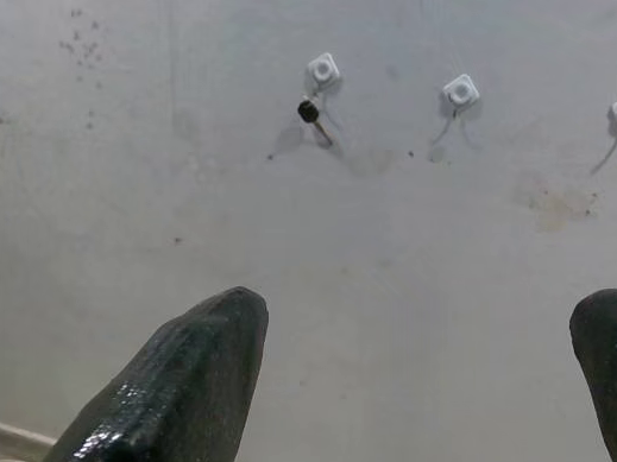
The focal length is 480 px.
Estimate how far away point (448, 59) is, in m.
0.689
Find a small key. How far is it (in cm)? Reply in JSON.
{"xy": [308, 112], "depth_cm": 75.0}
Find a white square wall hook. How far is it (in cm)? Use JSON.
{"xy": [323, 71], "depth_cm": 73.3}
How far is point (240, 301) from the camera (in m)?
0.092
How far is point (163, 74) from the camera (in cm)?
81.5
